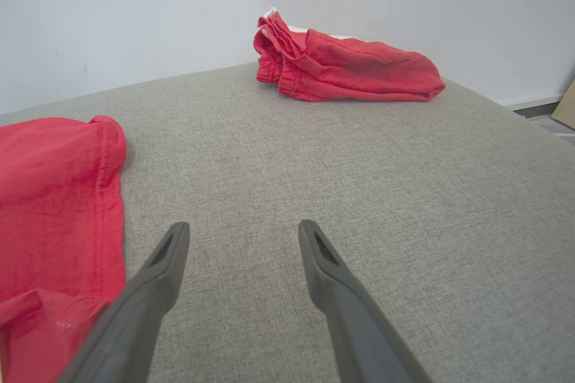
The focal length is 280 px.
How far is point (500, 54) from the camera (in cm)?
66.4
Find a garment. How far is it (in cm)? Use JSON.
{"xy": [323, 67], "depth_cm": 24.5}
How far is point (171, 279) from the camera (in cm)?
8.3
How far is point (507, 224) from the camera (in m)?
0.16
